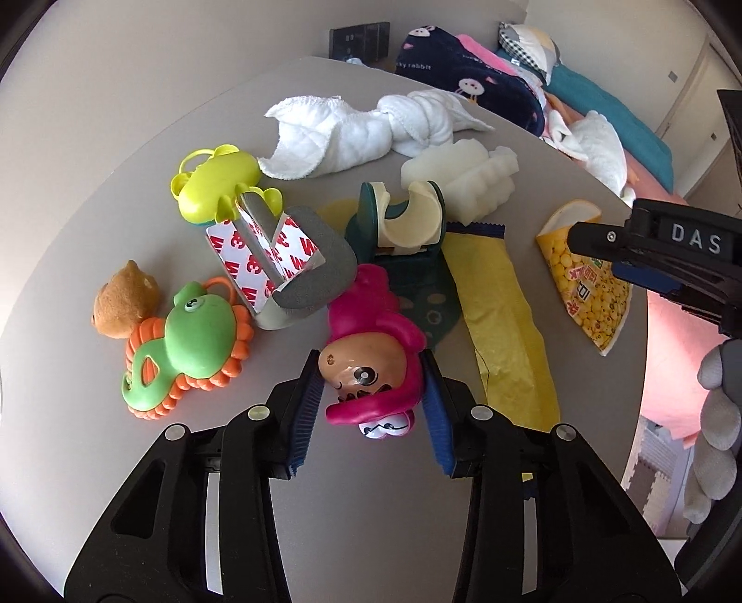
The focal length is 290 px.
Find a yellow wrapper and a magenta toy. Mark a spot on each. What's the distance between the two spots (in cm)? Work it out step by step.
Yellow wrapper: at (596, 300), depth ≈ 14.4 cm
Magenta toy: at (369, 361), depth ≈ 9.3 cm
Offset in the image plane ≈ 14.7 cm
Depth offset = 14.4 − 9.3 = 5.1 cm
Straight-line distance = √(offset in the image plane² + depth offset²) = √(14.7² + 5.1²) = 15.6 cm
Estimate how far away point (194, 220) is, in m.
0.136
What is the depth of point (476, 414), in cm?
7.5
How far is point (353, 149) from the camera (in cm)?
16.5
